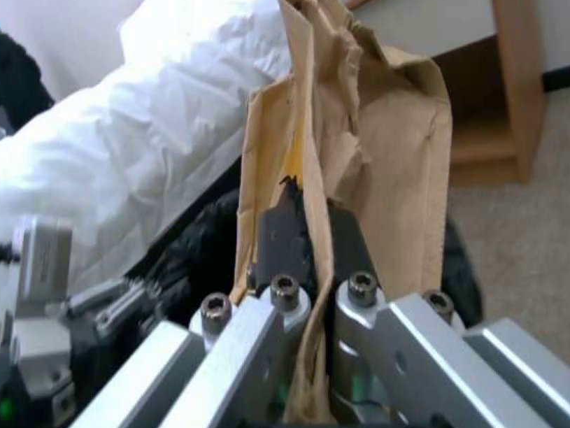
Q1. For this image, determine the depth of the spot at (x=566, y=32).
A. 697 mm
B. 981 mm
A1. B

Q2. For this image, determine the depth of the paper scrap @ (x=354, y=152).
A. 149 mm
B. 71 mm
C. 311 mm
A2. A

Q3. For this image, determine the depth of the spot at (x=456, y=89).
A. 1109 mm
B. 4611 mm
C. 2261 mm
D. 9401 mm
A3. A

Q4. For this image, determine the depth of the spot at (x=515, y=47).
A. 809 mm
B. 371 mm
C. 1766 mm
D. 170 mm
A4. A

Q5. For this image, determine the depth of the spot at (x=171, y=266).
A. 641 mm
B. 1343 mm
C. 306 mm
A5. C

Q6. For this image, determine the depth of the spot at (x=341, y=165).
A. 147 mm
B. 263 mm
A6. A

